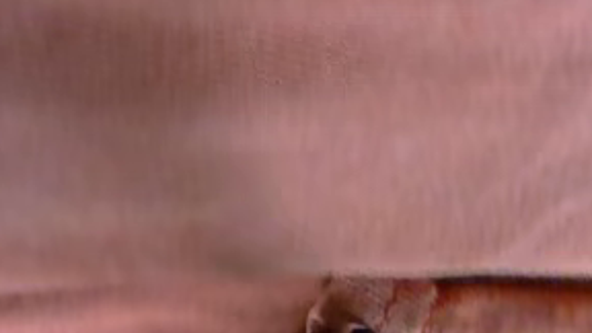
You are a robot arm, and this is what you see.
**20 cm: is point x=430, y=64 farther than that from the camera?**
No.

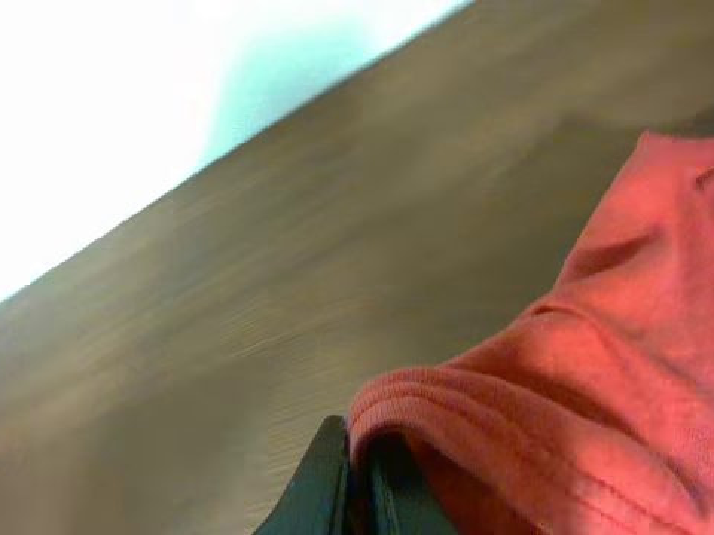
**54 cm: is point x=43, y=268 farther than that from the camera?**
No.

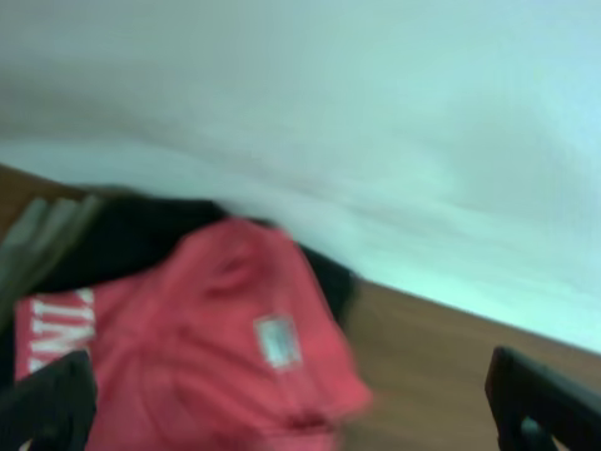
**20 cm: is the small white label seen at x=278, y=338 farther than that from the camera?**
Yes.

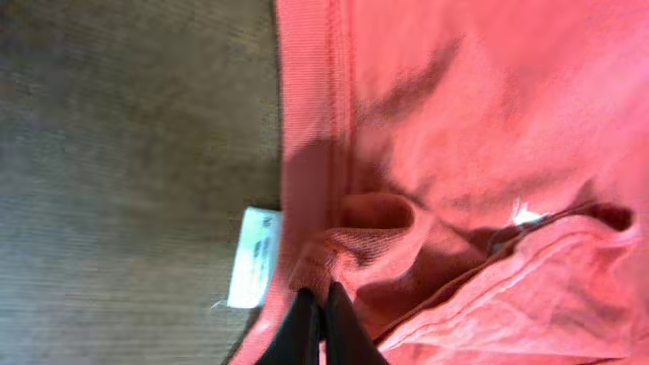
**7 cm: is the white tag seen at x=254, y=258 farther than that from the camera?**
Yes.

